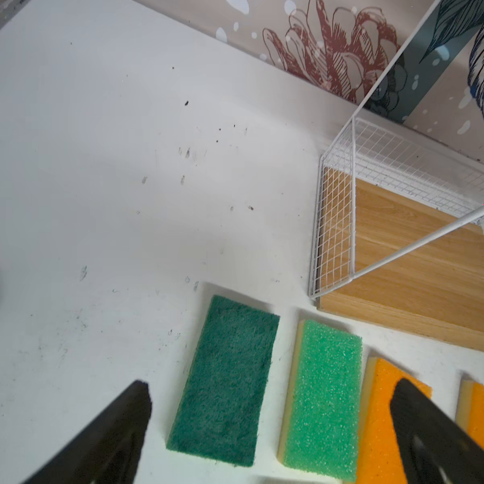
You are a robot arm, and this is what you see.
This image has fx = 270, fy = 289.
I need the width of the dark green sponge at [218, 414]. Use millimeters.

67mm

